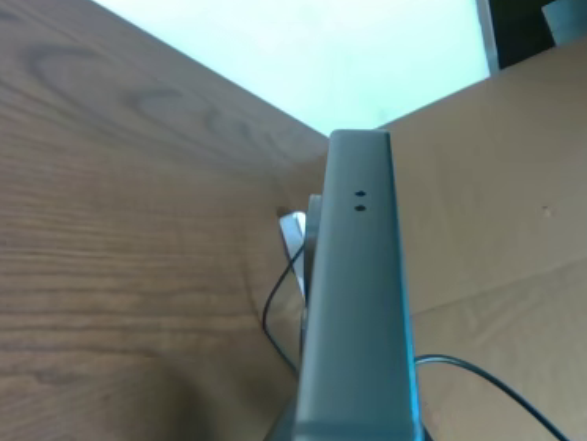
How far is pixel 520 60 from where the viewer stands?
101.3 centimetres

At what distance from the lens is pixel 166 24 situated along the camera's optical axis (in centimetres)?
61.7

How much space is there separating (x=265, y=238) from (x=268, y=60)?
261 mm

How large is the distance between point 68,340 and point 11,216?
0.091m

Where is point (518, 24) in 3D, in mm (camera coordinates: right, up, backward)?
(436, 381, -951)

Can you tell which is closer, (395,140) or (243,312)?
(243,312)

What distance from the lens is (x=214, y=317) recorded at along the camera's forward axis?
0.525 metres

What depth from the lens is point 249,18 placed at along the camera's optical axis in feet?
2.117

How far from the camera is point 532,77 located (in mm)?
960

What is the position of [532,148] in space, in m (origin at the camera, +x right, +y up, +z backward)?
(0.465, 0.141, -0.947)

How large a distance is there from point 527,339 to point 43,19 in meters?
0.892

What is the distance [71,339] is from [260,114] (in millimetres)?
537

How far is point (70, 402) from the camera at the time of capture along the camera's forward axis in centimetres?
35.2

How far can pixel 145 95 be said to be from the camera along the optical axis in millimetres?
568

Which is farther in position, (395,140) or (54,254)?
(395,140)

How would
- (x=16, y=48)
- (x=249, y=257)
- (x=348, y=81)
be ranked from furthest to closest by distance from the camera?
(x=348, y=81)
(x=249, y=257)
(x=16, y=48)

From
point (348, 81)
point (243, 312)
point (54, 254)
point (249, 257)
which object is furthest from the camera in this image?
point (348, 81)

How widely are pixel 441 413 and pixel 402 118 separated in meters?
0.621

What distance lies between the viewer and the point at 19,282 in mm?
354

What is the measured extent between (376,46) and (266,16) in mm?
218

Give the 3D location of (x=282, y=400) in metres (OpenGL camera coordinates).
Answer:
(-0.011, -0.204, -0.580)

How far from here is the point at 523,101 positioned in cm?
96.4

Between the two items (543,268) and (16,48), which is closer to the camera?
(16,48)
